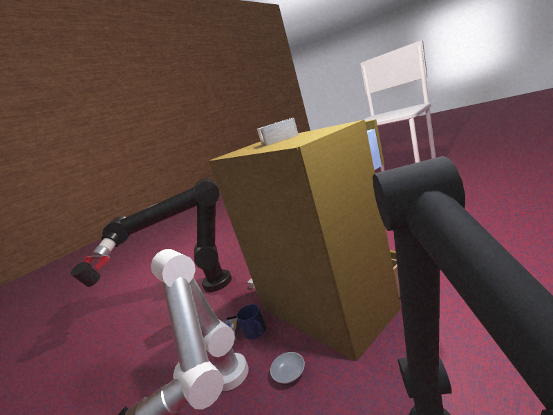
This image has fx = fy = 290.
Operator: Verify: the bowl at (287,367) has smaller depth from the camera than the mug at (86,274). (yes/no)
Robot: Yes
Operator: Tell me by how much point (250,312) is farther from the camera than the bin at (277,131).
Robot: About 18.8 cm
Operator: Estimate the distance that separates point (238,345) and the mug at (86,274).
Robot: About 72.6 cm
